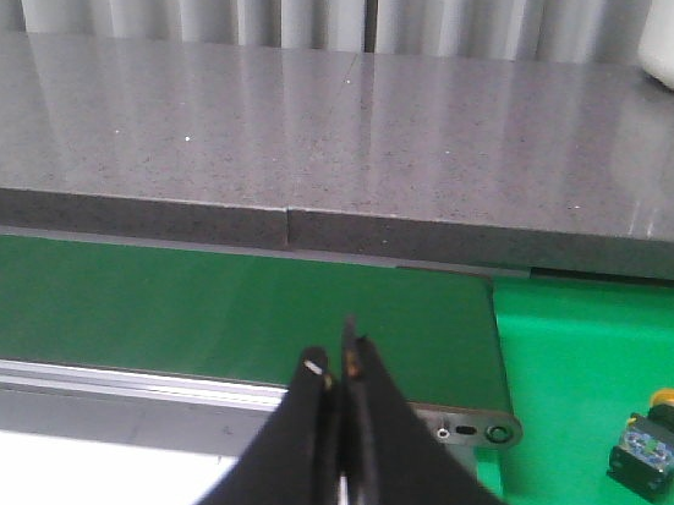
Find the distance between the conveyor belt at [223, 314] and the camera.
44.8cm
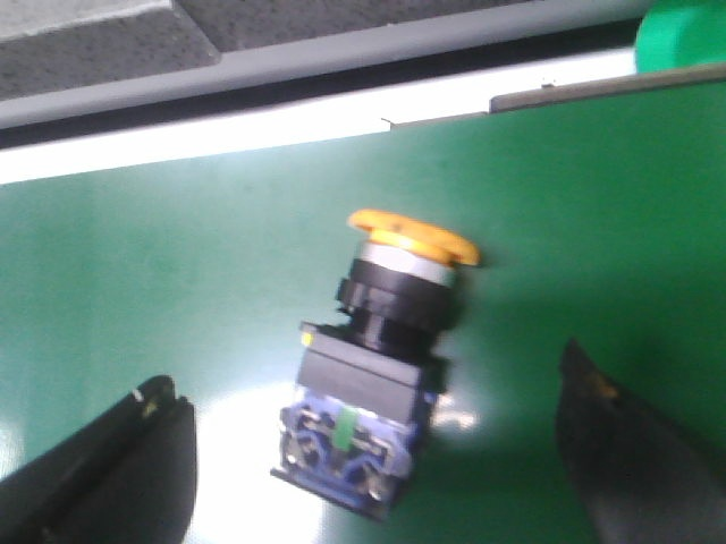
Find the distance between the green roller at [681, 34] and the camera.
20.6cm
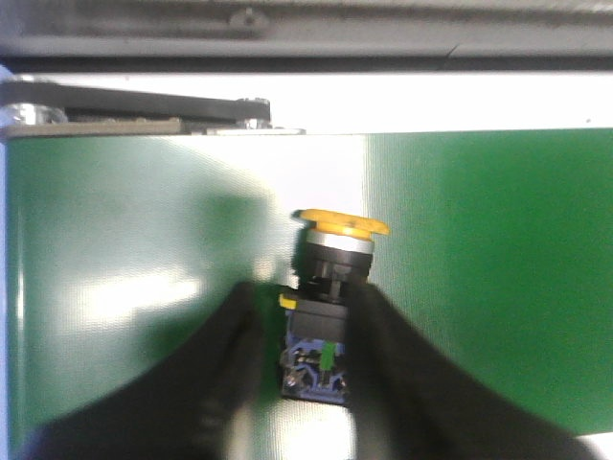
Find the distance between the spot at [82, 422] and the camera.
6.8cm
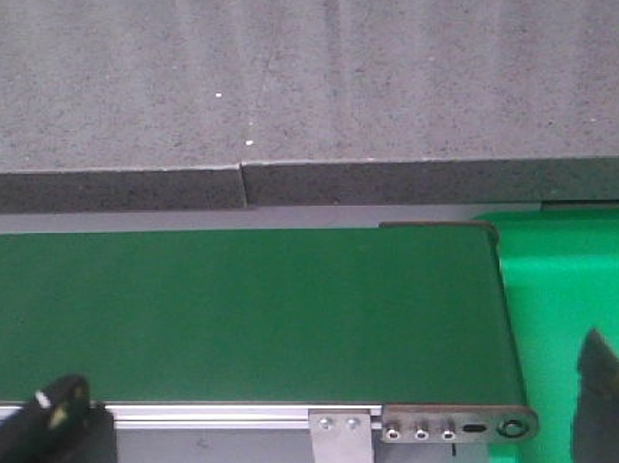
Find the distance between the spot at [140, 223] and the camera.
55.8cm
